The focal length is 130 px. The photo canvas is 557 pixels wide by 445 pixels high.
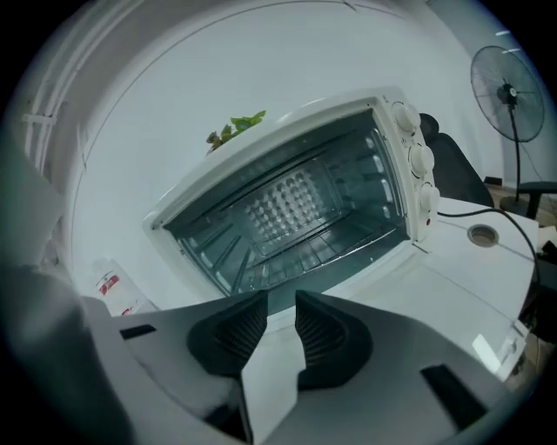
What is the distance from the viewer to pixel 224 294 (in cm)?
18.8

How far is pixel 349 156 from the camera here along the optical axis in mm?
222

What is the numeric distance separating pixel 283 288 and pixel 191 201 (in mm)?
221

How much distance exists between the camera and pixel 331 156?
0.286 m

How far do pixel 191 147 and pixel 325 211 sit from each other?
24.42 inches

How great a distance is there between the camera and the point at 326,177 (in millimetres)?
367

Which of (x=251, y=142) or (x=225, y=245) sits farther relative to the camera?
(x=225, y=245)

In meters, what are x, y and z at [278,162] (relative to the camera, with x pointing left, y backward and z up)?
(0.004, -0.180, 0.092)

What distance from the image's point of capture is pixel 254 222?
0.404 m

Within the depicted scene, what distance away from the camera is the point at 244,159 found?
0.123 m

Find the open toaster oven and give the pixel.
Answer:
[409,157]

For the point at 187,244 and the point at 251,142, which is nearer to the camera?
the point at 251,142

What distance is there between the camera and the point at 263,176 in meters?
0.190

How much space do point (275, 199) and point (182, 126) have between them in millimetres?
575

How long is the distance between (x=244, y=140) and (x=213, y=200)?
3.89 inches

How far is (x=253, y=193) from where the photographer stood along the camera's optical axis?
1.239 ft

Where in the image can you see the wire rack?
(335, 251)

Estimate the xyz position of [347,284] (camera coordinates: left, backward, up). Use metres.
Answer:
(-0.103, -0.179, -0.091)
